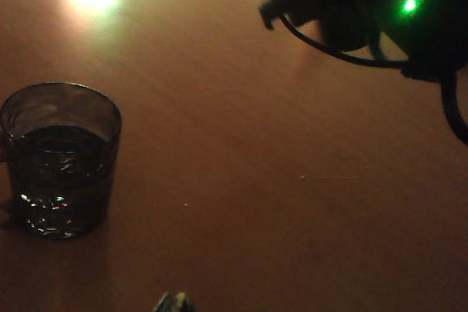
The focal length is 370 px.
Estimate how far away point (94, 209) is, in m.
0.28
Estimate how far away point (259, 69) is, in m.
0.57
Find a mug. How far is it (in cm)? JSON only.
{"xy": [57, 140], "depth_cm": 28.5}
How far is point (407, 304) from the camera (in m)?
0.33
